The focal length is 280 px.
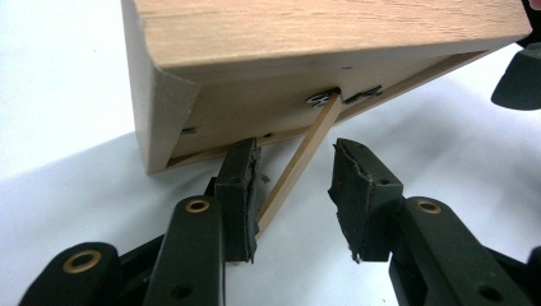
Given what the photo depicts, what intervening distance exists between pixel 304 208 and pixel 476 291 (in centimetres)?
11.6

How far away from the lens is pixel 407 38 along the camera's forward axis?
0.07 metres

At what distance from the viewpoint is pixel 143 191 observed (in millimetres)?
142

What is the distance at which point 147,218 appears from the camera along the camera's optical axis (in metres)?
0.14

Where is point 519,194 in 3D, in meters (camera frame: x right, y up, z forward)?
(0.197, -0.033, 0.217)

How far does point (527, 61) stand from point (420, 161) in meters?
0.13

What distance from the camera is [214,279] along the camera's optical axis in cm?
4.9

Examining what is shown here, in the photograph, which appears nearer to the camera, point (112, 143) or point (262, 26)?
point (262, 26)

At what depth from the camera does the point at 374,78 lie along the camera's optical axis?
9.3 centimetres

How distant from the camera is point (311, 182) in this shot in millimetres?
172

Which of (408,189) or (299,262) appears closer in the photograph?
(299,262)

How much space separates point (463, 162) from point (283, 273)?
0.18 meters

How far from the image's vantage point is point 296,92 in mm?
84

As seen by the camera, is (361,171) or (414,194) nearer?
(361,171)

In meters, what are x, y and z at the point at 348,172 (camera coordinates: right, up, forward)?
(0.025, -0.006, 0.087)

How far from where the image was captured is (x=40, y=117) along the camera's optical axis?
15.0cm

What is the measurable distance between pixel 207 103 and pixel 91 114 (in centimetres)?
12.5

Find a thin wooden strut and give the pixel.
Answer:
[300, 158]
